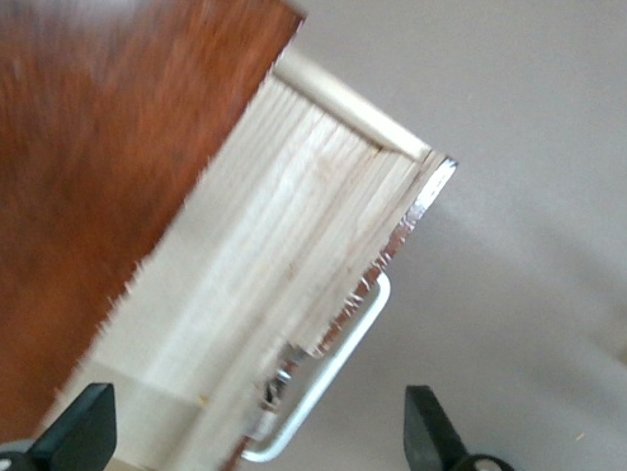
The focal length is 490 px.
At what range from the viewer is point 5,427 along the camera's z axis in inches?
10.05

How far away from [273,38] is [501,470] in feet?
0.632

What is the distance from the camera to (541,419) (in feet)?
1.841

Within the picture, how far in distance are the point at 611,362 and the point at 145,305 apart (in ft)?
1.647

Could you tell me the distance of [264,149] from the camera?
32.4cm

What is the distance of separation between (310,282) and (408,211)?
0.268 feet

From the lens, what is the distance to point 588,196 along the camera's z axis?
50.1 centimetres

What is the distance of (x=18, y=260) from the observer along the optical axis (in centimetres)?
23.3

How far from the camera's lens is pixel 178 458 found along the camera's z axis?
354 millimetres

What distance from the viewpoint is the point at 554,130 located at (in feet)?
1.570

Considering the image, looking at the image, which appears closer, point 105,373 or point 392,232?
point 392,232

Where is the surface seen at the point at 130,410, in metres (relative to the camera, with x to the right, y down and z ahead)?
(-0.135, 0.129, 0.356)

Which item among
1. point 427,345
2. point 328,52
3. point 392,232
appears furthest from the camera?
point 427,345

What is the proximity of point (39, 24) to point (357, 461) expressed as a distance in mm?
504

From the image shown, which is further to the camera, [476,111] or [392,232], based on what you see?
[476,111]

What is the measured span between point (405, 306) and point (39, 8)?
40.3 cm

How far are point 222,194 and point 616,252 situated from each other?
1.391 ft

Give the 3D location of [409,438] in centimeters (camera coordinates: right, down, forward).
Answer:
(2.8, 6.1, 14.9)

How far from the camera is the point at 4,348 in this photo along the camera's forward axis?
0.244m

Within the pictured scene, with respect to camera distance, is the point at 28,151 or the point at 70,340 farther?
the point at 70,340

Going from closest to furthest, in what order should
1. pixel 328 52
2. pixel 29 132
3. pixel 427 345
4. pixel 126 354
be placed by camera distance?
1. pixel 29 132
2. pixel 126 354
3. pixel 328 52
4. pixel 427 345

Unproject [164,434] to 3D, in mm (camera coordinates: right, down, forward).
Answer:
(-112, 149, 365)

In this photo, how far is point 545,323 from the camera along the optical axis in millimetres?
530
